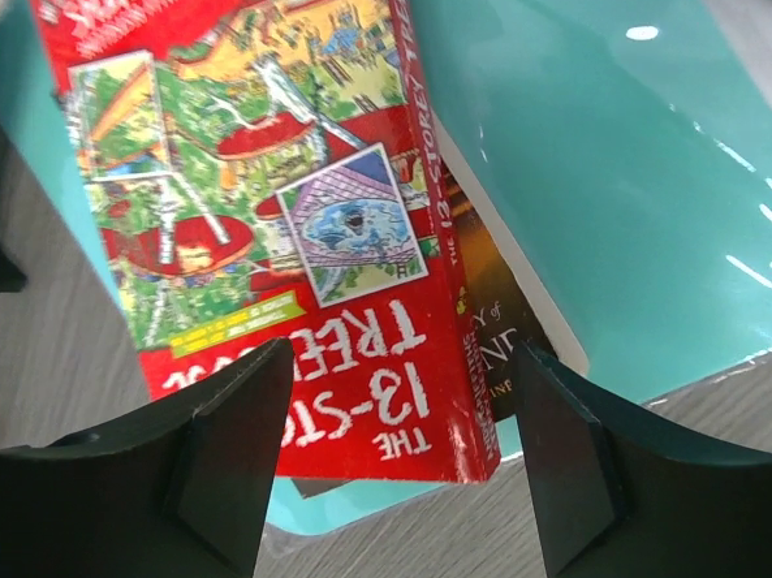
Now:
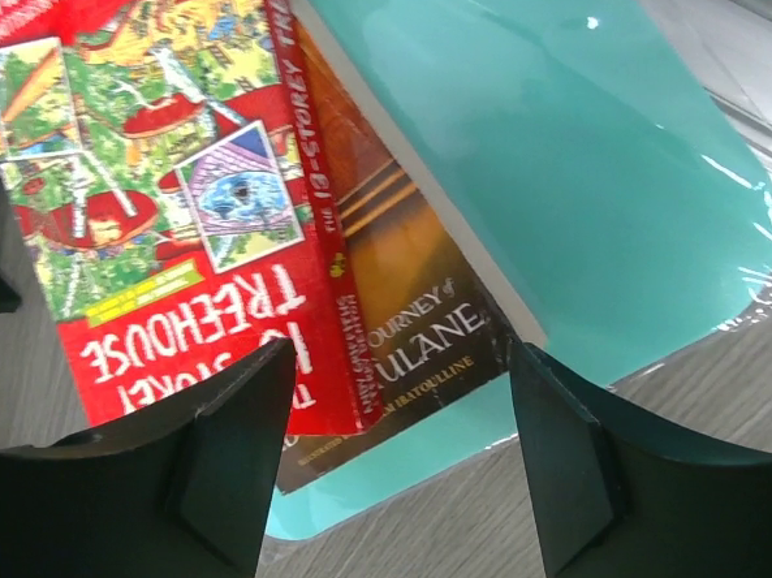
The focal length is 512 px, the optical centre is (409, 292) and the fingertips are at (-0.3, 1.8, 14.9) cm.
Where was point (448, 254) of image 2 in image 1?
[499, 277]
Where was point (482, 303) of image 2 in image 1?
[529, 330]
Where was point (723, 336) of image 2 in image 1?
[765, 361]
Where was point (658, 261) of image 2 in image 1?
[706, 281]
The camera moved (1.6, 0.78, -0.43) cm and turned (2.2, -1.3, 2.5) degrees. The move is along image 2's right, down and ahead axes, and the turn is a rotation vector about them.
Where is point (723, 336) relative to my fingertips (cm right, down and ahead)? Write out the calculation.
Same point in image 1: (765, 361)
Lens distortion: small
Corrected for the turn = (765, 361) rotated by (-2.2, 1.3, -2.5) degrees = (788, 366)
Shift in x = 788 - 723 = 65 px
Pixels from centre = 788 - 409 = 379 px
Depth = (focal length * move right - pixels from centre * move ahead) / shift = (512 * 1.6 - 379 * (-0.43)) / 65 = (819.2 - (-162.97)) / 65 = 982.17 / 65 = 15.1 cm
Right of the camera = (x - centre x) * depth / focal length = (723 - 409) * 15.1 / 512 = 9.3 cm
Down from the camera = (y - centre y) * depth / focal length = (336 - 292) * 15.1 / 512 = 1.3 cm
Offset = (right, down, depth) - fingertips = (9.3, 1.3, 15.1) - (-0.3, 1.8, 14.9) = (9.6, -0.5, 0.2) cm
Would closing now pinch that exact spot? no
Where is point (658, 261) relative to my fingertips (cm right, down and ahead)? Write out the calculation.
Same point in image 1: (706, 281)
Lens distortion: small
Corrected for the turn = (706, 281) rotated by (-2.2, 1.3, -2.5) degrees = (721, 287)
Shift in x = 721 - 658 = 63 px
Pixels from centre = 721 - 409 = 312 px
Depth = (focal length * move right - pixels from centre * move ahead) / shift = (512 * 1.6 - 312 * (-0.43)) / 63 = (819.2 - (-134.16)) / 63 = 953.36 / 63 = 15.1 cm
Right of the camera = (x - centre x) * depth / focal length = (658 - 409) * 15.1 / 512 = 7.3 cm
Down from the camera = (y - centre y) * depth / focal length = (261 - 292) * 15.1 / 512 = -0.9 cm
Offset = (right, down, depth) - fingertips = (7.3, -0.9, 15.1) - (-0.3, 1.8, 14.9) = (7.6, -2.7, 0.2) cm
Would closing now pinch that exact spot? no
